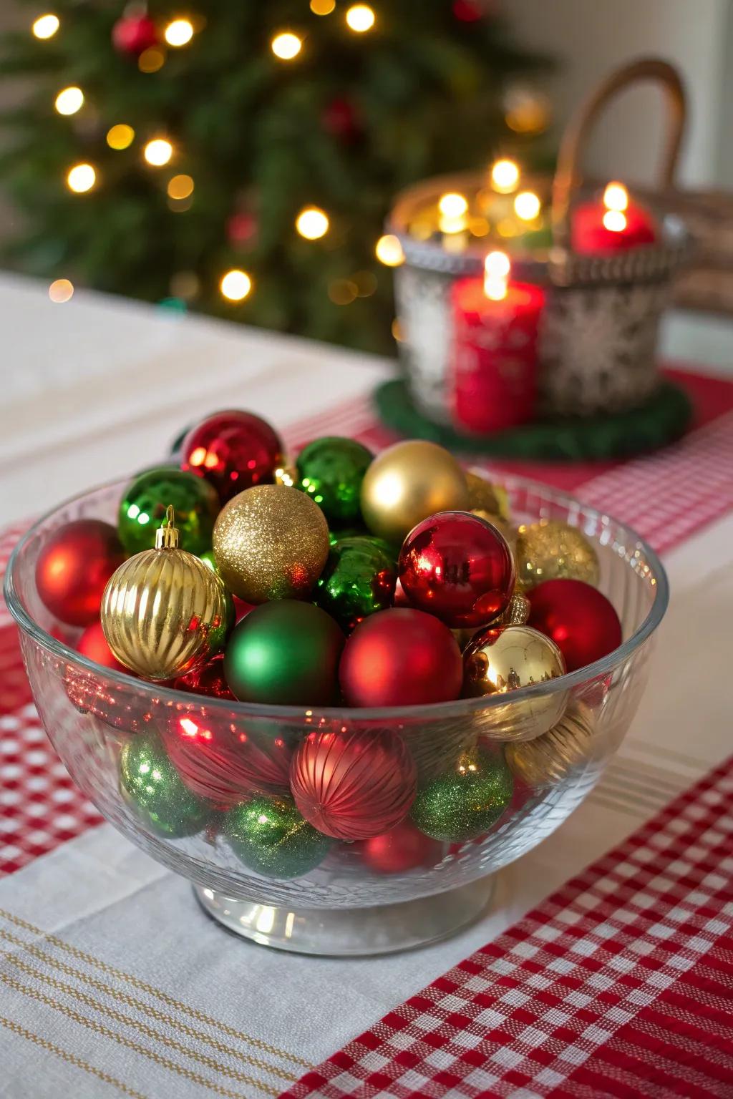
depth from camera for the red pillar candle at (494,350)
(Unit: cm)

146.7 cm.

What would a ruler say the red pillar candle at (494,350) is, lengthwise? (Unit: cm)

14.5 cm.

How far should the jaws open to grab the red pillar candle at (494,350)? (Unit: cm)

6.8 cm.

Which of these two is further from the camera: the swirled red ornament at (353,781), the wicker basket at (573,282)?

The wicker basket.

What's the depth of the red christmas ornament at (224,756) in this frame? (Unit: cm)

79.5 cm.

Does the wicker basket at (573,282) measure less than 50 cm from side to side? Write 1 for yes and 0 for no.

1

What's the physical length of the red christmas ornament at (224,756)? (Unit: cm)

6.0 cm.

